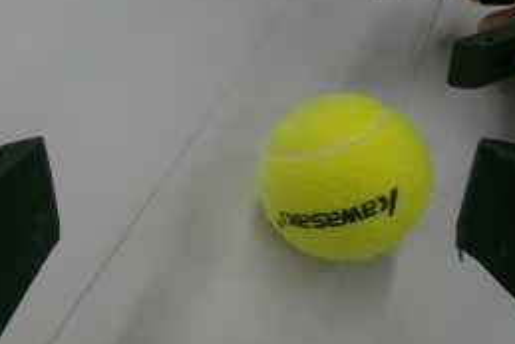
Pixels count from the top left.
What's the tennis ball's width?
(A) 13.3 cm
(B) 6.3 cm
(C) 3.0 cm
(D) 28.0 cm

B

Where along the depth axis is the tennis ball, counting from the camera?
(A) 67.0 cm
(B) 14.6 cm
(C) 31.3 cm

B

